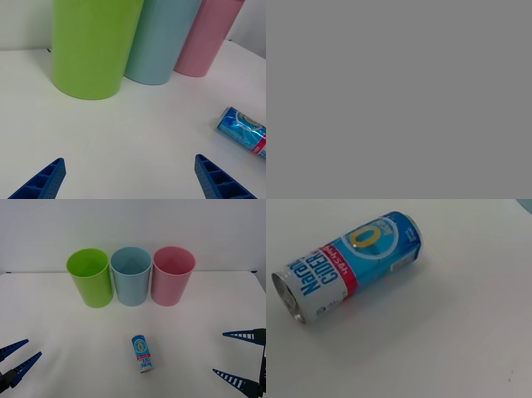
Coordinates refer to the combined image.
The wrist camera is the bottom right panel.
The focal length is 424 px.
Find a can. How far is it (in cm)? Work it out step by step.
Location: (346, 267)
Opposite edges: (283, 302), (415, 225)
Size in the image = sqrt((415 - 283)^2 + (302 - 225)^2) = 153 px
Actual size ≈ 13.8 cm
Distance from the camera = focal length * actual size / size in the image = 424 * 13.8 / 153 = 38.2 cm
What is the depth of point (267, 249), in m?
0.418
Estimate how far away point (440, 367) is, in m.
0.366
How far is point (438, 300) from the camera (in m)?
0.409
